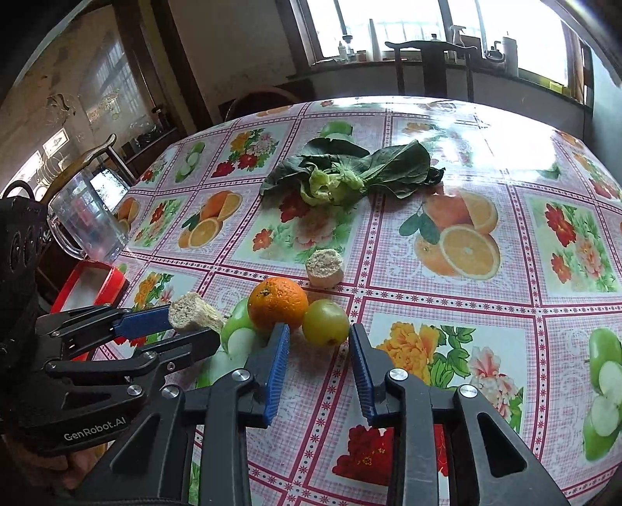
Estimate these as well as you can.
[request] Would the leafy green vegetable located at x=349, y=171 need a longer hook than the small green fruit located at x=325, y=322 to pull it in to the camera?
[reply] yes
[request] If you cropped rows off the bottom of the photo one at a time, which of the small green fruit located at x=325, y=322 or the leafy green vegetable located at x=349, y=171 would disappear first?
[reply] the small green fruit
